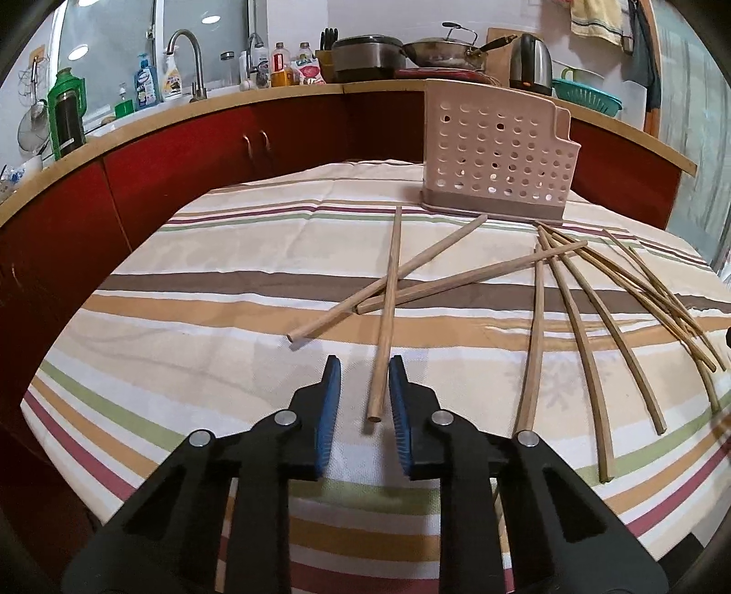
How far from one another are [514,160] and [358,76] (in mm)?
940

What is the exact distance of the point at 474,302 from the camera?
0.180 metres

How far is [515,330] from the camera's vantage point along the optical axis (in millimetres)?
160

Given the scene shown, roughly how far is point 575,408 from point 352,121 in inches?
40.02

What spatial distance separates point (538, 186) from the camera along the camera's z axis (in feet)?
0.834

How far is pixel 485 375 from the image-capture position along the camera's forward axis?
0.448ft

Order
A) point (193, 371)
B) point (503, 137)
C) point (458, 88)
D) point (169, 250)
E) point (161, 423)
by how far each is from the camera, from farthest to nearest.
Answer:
point (169, 250), point (503, 137), point (458, 88), point (193, 371), point (161, 423)

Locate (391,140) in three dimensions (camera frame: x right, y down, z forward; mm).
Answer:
(84, -507, 816)

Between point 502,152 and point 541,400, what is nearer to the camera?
point 541,400

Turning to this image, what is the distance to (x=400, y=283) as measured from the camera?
0.651 feet

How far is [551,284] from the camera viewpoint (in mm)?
193

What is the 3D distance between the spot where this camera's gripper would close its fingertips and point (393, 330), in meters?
0.040

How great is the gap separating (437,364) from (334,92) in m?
0.951

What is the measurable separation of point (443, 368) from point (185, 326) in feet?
0.566

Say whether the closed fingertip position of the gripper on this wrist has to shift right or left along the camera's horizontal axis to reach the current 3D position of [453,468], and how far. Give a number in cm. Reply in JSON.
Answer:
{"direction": "right", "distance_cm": 2.2}

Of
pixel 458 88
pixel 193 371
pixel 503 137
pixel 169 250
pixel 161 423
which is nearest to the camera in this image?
pixel 161 423

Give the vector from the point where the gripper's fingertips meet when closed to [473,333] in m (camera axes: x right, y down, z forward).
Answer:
(0.065, -0.012, 0.029)

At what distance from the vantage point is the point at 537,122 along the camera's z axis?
0.673ft

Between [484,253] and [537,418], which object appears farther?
[484,253]

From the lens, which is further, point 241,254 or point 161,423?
point 241,254

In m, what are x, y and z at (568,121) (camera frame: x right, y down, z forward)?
(0.246, -0.212, 0.226)

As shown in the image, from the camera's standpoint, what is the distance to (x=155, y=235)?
0.985 feet

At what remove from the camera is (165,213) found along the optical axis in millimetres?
512

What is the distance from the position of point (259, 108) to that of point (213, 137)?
0.518 feet

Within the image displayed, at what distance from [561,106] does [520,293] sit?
64.4 centimetres

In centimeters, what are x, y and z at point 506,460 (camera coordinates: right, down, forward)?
(4.0, 4.7, 6.3)

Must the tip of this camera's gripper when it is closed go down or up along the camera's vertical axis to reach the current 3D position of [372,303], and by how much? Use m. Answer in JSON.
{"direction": "up", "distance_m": 0.030}
